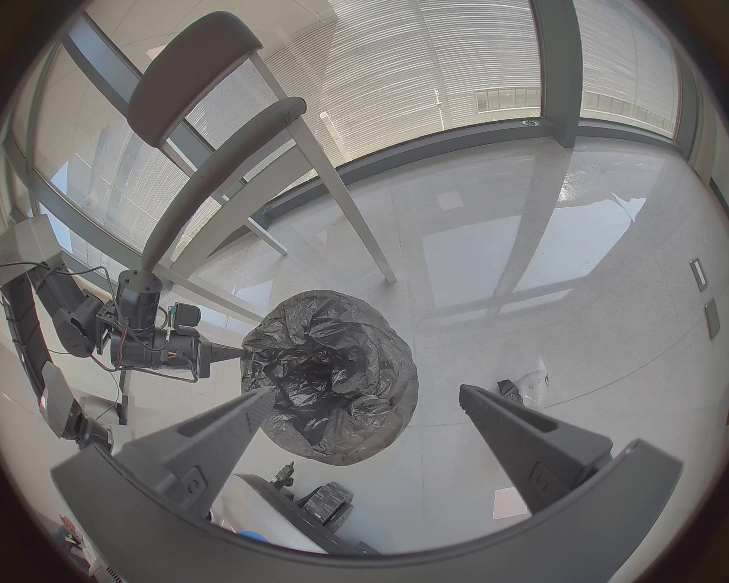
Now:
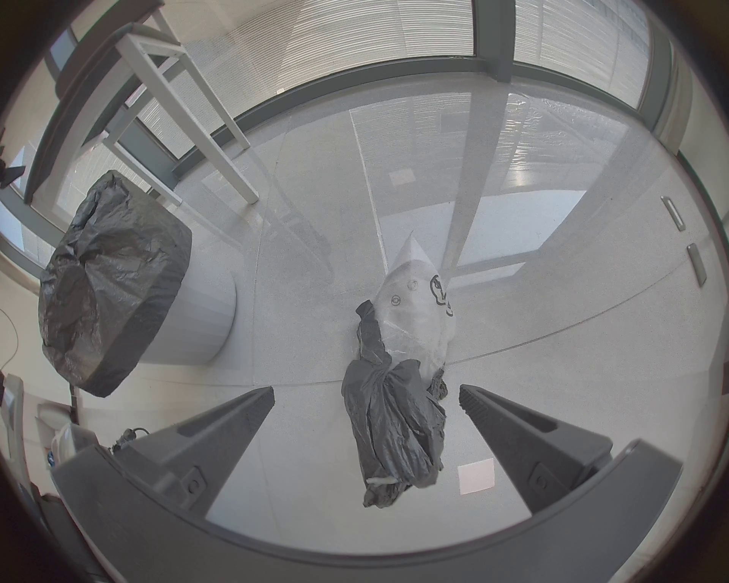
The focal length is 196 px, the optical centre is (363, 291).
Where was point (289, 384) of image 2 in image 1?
[450, 424]
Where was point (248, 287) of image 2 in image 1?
hidden
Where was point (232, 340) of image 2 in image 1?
hidden
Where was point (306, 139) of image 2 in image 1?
[422, 217]
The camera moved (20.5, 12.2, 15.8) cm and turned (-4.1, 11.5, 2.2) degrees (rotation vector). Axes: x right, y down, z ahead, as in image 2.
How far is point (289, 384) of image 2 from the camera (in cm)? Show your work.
Match in image 1: (450, 424)
Lens distortion: too large to triangulate
Estimated depth ≈ 22.0 cm
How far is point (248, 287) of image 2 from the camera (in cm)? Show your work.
Match in image 1: hidden, so can't triangulate
Estimated depth ≈ 29.2 cm
